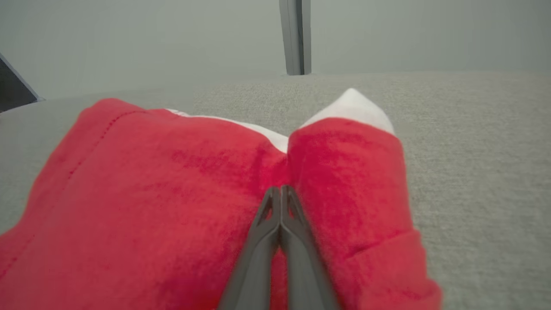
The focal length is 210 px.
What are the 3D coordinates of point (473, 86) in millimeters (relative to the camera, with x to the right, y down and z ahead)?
(171, -75, 176)

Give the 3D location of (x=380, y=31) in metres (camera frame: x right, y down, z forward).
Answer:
(0.226, -0.303, 0.446)

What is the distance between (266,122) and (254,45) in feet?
1.49

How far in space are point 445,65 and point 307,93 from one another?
0.48 meters

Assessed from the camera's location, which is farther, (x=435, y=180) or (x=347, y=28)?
(x=347, y=28)

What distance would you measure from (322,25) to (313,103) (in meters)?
0.40

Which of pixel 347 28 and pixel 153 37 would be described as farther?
pixel 153 37

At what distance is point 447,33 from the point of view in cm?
42.0

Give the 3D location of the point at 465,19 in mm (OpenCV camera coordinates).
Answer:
(377, -304, 396)

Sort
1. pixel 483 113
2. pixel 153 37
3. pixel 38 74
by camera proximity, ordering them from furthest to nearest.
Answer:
pixel 38 74 > pixel 153 37 > pixel 483 113

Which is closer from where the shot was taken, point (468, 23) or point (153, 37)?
point (468, 23)

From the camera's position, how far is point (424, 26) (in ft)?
1.39

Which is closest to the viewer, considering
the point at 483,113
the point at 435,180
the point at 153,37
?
the point at 435,180

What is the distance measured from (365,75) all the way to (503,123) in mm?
121

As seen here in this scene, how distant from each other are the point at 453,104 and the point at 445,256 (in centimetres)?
13.2

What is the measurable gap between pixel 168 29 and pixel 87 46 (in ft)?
0.95

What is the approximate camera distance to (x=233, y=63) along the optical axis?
1.837ft

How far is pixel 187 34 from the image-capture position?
1.724 ft

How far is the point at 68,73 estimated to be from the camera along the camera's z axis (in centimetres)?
67.4

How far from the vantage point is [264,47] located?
1.699ft

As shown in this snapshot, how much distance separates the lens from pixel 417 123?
13.9 cm

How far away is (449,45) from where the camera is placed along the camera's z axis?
1.428 ft

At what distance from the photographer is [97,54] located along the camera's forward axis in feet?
1.99
